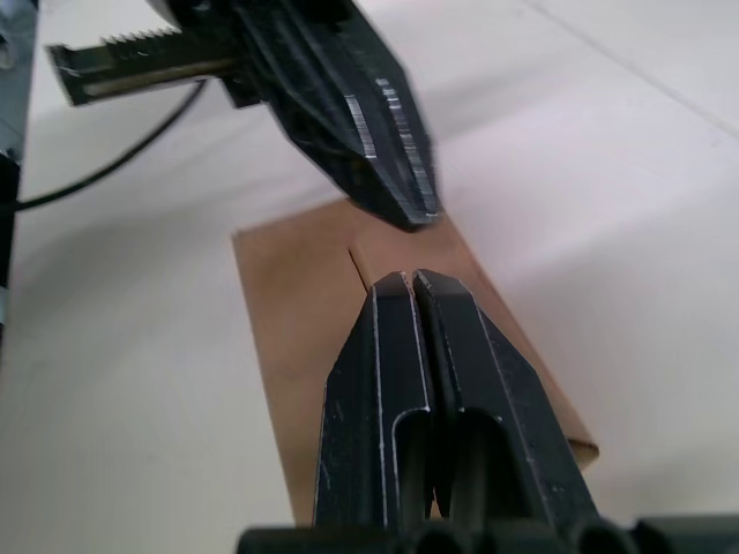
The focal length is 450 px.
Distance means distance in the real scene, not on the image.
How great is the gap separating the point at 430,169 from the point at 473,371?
0.174 ft

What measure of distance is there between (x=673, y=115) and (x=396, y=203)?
9.51 inches

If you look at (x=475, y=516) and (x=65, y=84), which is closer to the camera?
(x=475, y=516)

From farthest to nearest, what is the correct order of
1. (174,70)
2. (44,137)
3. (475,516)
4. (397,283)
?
(44,137) → (174,70) → (397,283) → (475,516)

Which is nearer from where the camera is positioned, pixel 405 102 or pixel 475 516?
pixel 475 516

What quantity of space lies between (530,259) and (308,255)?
0.113 metres

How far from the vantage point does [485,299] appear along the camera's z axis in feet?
0.389

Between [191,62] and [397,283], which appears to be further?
[191,62]

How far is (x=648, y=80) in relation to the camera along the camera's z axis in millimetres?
277

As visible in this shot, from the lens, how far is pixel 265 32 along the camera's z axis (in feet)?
0.362

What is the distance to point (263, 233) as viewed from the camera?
14.2cm

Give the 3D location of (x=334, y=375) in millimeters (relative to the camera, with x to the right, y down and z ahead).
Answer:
(-5, 15, 67)

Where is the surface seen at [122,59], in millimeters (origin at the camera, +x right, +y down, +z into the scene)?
(-65, -57, 120)

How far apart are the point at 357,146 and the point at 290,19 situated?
41mm

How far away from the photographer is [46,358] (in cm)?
20.3

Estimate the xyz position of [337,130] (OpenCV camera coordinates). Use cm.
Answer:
(-0.7, -3.1, 9.8)

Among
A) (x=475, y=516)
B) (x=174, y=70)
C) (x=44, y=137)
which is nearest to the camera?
(x=475, y=516)

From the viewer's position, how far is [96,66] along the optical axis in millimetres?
117

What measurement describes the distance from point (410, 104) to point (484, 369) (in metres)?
0.069

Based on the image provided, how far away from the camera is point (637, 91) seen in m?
0.270

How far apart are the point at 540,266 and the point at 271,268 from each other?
0.402ft

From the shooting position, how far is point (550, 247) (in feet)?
0.670

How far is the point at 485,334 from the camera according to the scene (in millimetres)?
71
